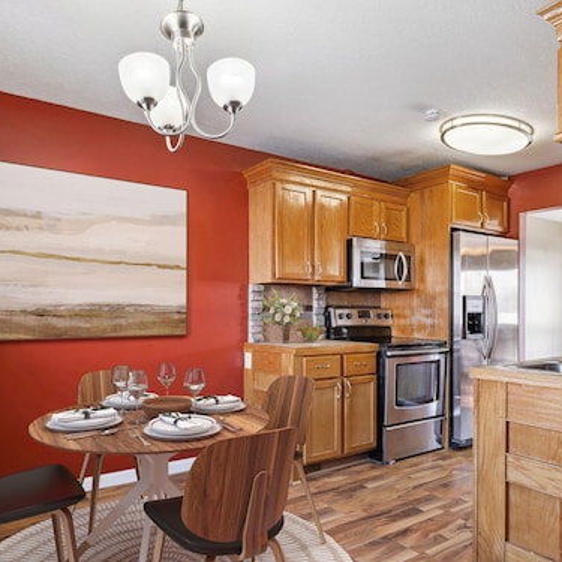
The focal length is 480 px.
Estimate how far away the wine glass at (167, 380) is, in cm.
232.2
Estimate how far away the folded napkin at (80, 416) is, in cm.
200.8
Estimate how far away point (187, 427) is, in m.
1.802
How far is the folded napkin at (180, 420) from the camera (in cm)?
187.7
